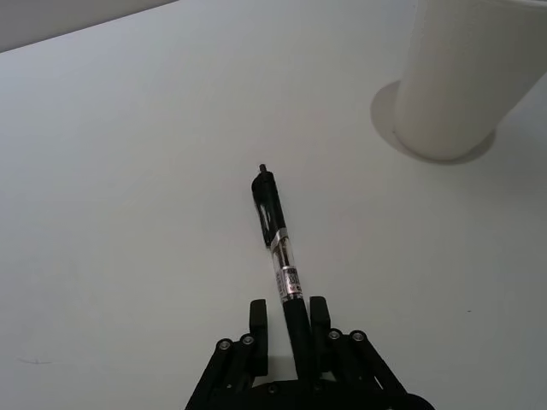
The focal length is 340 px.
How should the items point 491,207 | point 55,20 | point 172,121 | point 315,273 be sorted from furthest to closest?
point 55,20, point 172,121, point 491,207, point 315,273

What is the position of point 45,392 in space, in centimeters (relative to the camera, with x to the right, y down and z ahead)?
(-11.0, 9.2, 16.0)

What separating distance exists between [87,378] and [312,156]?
0.600ft

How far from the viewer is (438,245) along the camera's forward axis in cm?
20.3

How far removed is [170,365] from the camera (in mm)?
168

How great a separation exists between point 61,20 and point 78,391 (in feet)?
1.03

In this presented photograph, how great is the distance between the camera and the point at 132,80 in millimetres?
278

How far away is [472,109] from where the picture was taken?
0.19 meters

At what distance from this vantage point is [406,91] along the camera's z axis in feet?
0.71

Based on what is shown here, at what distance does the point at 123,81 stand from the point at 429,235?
0.857 feet

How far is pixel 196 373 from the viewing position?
16.6 centimetres

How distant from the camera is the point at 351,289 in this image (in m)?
0.19

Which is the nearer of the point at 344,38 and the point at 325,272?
the point at 325,272

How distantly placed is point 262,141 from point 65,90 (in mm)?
171

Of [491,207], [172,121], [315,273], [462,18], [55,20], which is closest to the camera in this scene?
[462,18]

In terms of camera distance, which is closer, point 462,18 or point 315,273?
point 462,18

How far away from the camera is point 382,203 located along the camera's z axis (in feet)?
0.71

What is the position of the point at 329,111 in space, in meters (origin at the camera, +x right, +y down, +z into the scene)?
(0.042, -0.069, 0.261)

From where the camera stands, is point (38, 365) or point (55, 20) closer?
point (38, 365)

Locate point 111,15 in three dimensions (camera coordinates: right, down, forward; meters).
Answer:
(-0.160, -0.180, 0.326)

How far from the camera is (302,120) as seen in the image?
0.838ft

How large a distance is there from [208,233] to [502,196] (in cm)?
19.3

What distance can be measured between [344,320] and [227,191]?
4.18 inches
